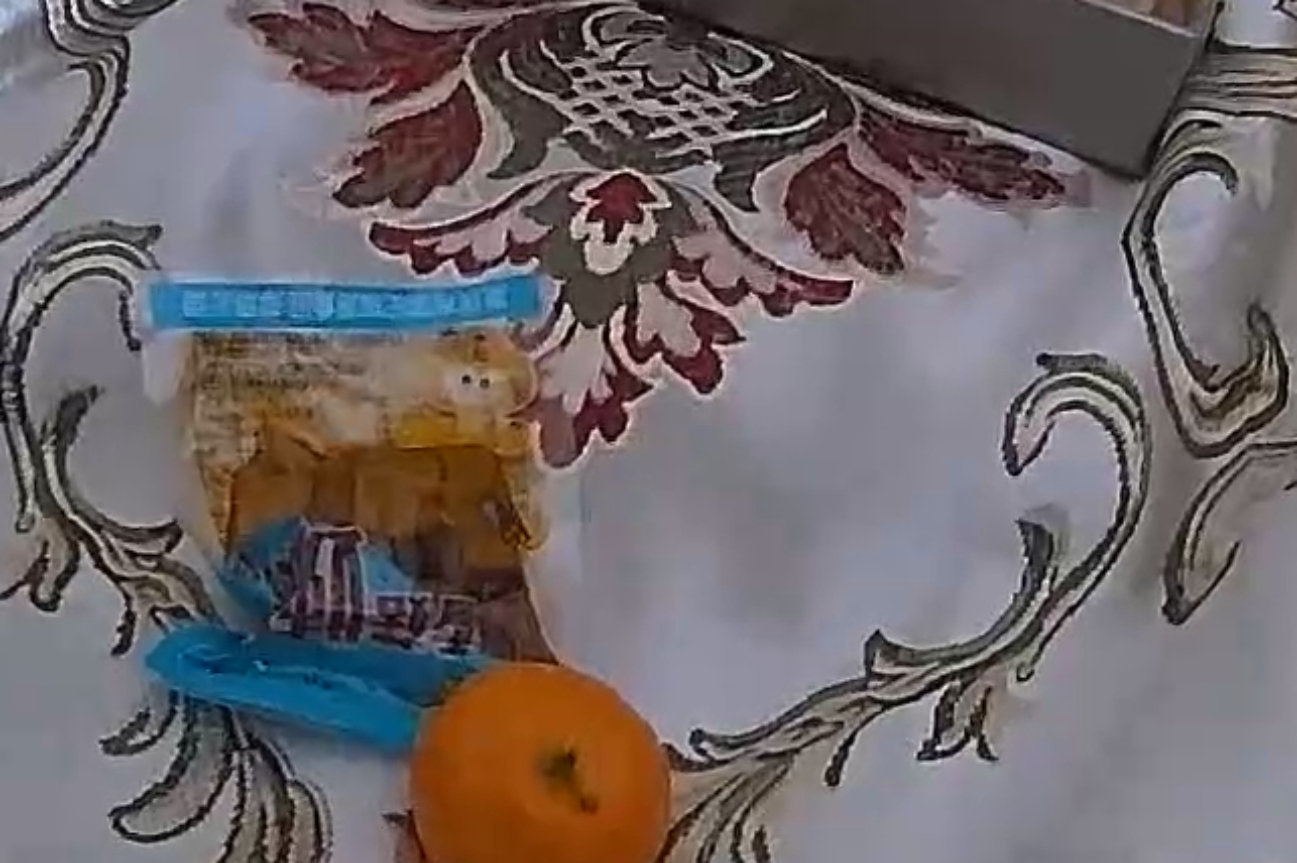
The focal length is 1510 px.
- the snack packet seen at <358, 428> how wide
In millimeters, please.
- 61 mm
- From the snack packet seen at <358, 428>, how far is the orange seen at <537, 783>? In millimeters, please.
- 84 mm
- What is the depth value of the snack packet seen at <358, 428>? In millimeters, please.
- 258 mm
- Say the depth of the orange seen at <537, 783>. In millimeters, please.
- 204 mm
